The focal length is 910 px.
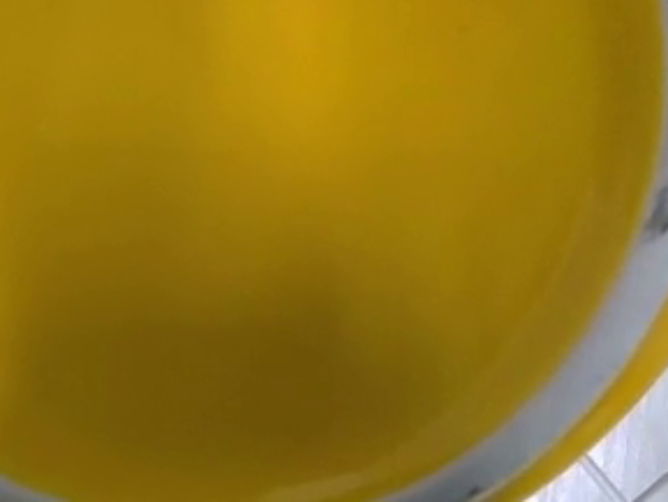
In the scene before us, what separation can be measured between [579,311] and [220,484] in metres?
0.04

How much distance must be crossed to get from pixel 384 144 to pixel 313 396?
26mm

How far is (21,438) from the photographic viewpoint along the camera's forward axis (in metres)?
0.09

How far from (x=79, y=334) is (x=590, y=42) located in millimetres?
56

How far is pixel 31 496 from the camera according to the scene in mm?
81

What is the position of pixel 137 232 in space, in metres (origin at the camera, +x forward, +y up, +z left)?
(0.090, 0.002, 0.020)

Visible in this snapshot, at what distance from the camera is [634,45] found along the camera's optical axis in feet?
0.27

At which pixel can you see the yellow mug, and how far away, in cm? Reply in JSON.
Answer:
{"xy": [204, 142], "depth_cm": 9.1}

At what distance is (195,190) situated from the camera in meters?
0.09

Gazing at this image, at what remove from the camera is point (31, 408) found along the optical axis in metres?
0.09

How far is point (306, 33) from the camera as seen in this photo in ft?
0.30

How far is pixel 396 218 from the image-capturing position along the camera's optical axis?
0.300 feet

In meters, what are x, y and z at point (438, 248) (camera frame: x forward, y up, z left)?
(0.091, 0.000, -0.010)

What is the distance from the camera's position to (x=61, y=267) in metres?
0.09
